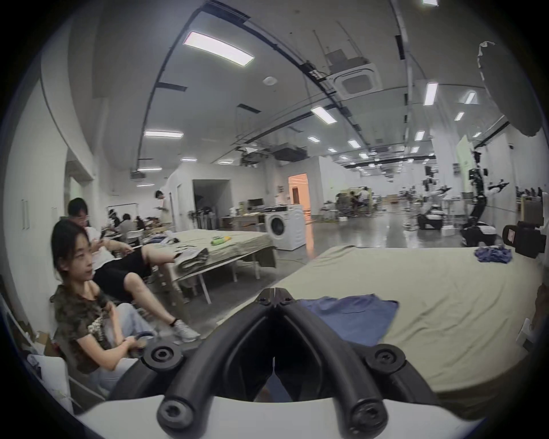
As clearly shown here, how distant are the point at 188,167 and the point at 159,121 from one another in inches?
99.20

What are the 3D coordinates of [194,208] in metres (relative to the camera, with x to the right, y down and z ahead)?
(-3.230, -0.487, 6.043)

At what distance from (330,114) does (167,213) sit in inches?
207.06

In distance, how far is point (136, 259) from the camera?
35.96 inches

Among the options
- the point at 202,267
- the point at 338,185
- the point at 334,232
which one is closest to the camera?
the point at 202,267

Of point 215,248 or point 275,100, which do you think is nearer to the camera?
point 215,248

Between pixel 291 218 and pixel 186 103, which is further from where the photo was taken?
pixel 186 103

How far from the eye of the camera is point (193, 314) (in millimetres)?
1209

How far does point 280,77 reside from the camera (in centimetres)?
403.3

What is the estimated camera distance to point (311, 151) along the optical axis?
7.876 m

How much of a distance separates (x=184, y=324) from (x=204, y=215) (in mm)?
5695

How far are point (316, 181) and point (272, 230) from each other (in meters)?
5.045

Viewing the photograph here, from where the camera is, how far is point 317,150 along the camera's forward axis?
309.73 inches

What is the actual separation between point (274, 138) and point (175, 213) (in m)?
6.129

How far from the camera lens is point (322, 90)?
10.092 feet

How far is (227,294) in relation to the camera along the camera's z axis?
5.118 feet

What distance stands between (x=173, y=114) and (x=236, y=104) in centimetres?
263.1

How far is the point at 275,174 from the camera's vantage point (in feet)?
26.319

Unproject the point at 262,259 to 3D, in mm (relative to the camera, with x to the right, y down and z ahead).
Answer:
(-140, 484, 1950)

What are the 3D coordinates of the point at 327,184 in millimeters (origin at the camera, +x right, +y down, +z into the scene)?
(2500, -1694, 7308)

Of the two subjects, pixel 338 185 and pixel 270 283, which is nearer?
pixel 270 283

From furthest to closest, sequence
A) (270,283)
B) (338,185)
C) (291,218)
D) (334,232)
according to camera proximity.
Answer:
(338,185), (334,232), (291,218), (270,283)

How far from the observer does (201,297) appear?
4.903 feet
